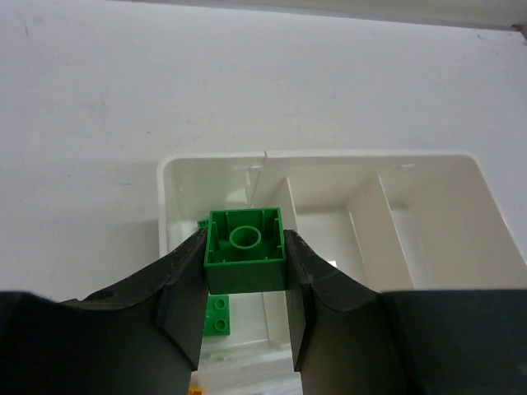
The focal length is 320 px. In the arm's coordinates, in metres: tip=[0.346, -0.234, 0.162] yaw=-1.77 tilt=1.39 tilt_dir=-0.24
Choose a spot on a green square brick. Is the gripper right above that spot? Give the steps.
Green square brick: pixel (245, 271)
Going straight down, the gripper lands at: (252, 237)
Error right in the picture ~ -0.006 m
Error up in the picture ~ -0.022 m
Picture right, in the arm's axes = (cos(yaw), sin(yaw)) = (cos(-1.77), sin(-1.77)) = (-0.198, -0.980)
Picture up, in the arm's axes = (-sin(yaw), cos(yaw)) = (0.980, -0.198)
Move = error right * picture right + error up * picture up = -0.006 * (-0.198, -0.980) + (-0.022) * (0.980, -0.198) = (-0.020, 0.010) m
New position = tip + move = (0.346, -0.234) + (-0.020, 0.010) = (0.326, -0.224) m
Length of the move = sqrt((-0.020)**2 + 0.010**2) = 0.022 m
Lined up (within 0.02 m)? 0.022 >= 0.02, so no
